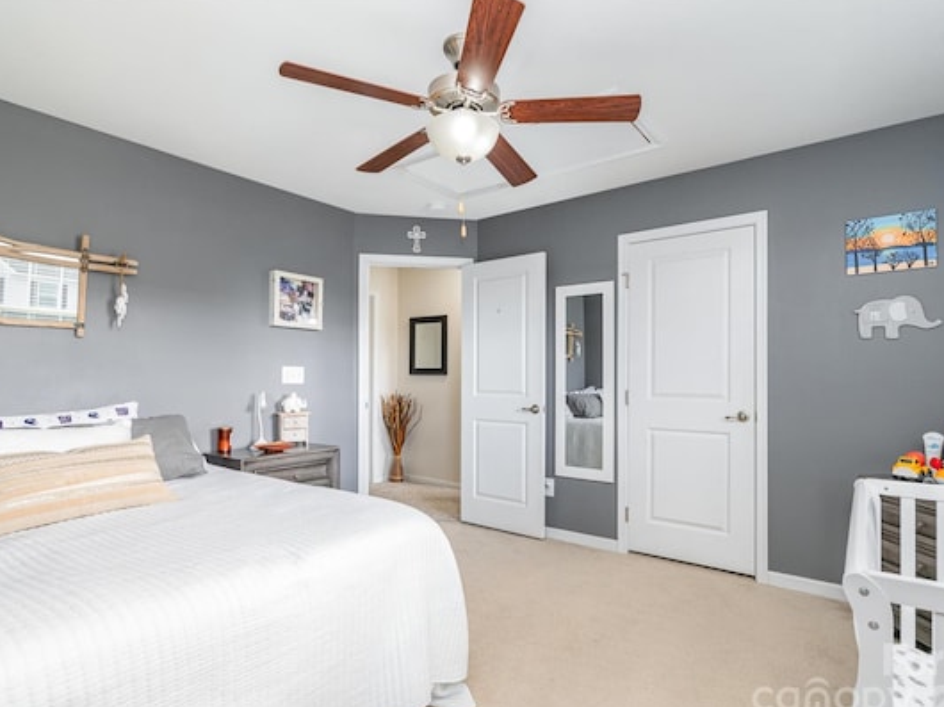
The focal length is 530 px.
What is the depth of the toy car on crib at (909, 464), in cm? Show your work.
Opposite edges: (891, 467), (928, 467)
Physical size: about 15.8 cm
Size in pixels = 928 - 891 = 37 px
Depth = focal length * physical size / size in pixels = 530 * 15.8 / 37 = 226.3 cm
